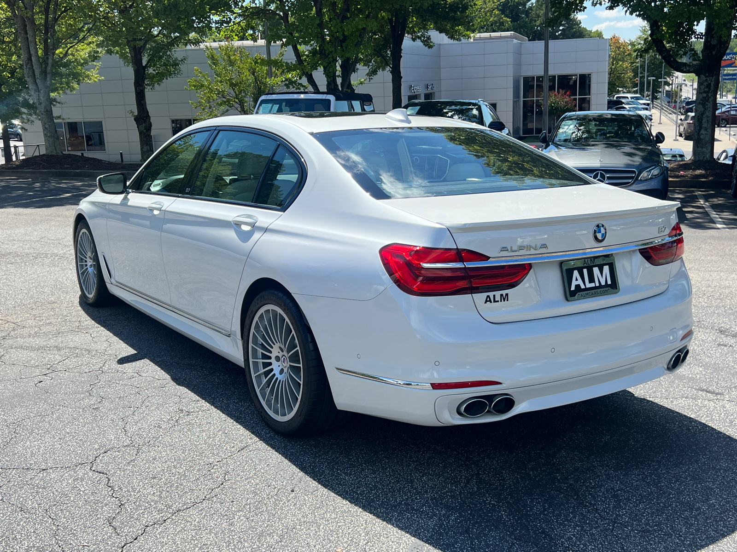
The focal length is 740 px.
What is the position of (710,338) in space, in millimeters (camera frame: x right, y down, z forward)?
(2568, 468, 5562)

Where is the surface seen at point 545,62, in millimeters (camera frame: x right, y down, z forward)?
(6518, -7874, 27297)

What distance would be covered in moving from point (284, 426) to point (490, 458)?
42.4 inches

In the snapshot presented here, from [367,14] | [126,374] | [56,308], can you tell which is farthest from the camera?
[367,14]

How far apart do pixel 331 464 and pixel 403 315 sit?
1002mm

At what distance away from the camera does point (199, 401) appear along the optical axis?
4.51 metres

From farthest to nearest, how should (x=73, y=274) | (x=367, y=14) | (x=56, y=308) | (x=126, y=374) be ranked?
(x=367, y=14)
(x=73, y=274)
(x=56, y=308)
(x=126, y=374)

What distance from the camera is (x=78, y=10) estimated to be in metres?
23.2

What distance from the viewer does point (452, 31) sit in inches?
1101

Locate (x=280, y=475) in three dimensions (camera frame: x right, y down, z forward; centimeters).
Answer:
(-42, 96, 358)

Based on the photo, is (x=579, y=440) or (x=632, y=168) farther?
(x=632, y=168)

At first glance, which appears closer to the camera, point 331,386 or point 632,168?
point 331,386

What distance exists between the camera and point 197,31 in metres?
22.2

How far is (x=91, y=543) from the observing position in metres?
3.02

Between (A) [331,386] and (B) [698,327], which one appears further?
(B) [698,327]

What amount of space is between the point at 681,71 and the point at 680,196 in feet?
18.8

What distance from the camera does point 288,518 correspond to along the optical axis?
3.18 m

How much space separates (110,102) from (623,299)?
36044 millimetres

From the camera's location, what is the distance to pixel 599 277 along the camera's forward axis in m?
3.38

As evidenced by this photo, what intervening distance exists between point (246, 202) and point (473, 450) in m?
1.89

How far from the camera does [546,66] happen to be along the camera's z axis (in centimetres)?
2780

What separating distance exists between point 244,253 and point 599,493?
2.16m

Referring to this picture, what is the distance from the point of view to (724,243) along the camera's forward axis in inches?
382
